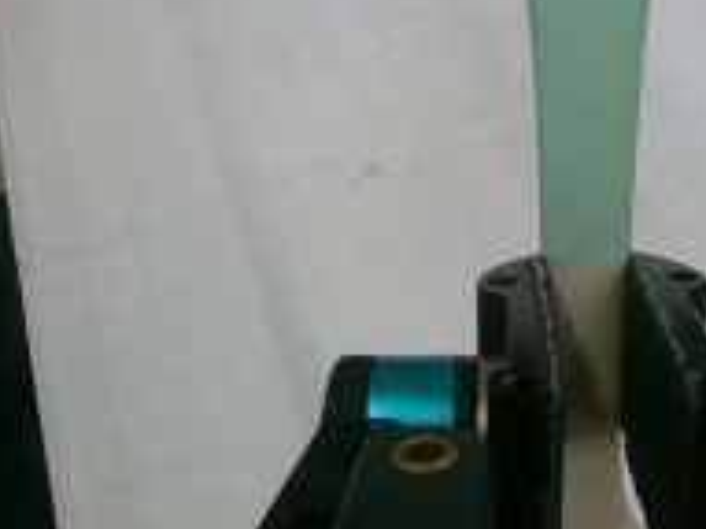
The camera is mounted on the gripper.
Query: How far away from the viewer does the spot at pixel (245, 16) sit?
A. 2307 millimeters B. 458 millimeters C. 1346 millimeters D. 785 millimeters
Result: B. 458 millimeters
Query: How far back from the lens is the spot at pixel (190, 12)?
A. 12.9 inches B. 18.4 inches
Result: B. 18.4 inches
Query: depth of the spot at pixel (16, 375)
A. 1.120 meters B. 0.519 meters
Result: B. 0.519 meters
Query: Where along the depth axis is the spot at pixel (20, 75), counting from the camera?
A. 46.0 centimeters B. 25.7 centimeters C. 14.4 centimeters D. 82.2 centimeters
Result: A. 46.0 centimeters
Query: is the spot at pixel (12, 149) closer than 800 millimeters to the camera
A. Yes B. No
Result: A. Yes
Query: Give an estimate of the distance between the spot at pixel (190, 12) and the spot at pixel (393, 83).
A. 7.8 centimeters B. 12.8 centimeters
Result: B. 12.8 centimeters
